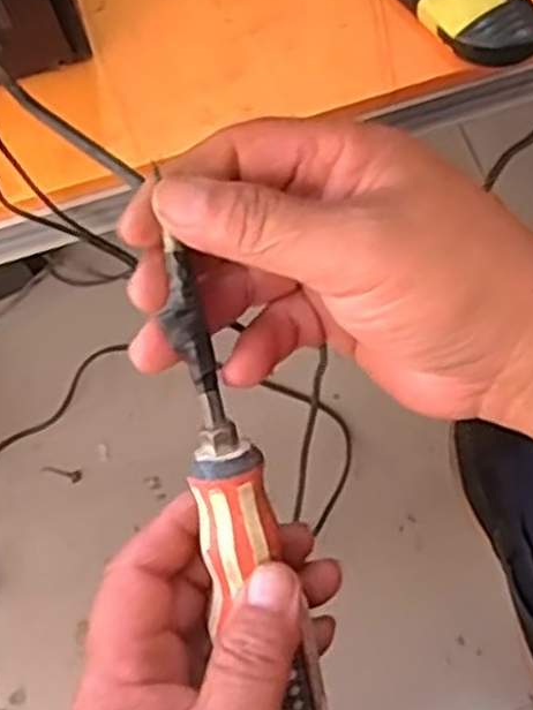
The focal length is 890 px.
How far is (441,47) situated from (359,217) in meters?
0.161

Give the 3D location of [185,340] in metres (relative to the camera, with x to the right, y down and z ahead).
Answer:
(-0.025, -0.005, 0.275)

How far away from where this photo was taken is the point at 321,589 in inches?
12.57

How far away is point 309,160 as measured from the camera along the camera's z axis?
0.875 ft

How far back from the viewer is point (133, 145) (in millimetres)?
357

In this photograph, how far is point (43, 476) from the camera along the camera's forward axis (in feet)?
2.832

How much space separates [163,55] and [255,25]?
1.63 inches

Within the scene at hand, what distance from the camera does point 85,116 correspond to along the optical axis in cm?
36.3

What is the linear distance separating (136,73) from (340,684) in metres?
0.603

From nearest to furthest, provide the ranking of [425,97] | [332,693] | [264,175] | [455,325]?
[455,325]
[264,175]
[425,97]
[332,693]

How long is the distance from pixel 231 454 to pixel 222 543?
29 mm

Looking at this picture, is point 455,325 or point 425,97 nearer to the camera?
point 455,325

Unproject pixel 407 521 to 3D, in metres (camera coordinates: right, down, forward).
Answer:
(0.131, 0.154, 0.825)

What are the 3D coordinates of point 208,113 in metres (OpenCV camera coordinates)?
(-0.024, -0.099, 0.362)

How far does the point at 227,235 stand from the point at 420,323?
0.060 m

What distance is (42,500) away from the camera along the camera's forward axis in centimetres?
85.8

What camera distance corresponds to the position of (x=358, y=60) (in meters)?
0.366

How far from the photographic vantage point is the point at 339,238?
239 millimetres

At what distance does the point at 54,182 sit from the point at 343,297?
0.161m

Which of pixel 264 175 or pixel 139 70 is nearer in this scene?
pixel 264 175

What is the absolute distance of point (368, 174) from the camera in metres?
0.257

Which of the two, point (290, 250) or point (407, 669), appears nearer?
point (290, 250)

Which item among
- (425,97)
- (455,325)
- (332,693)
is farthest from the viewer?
(332,693)
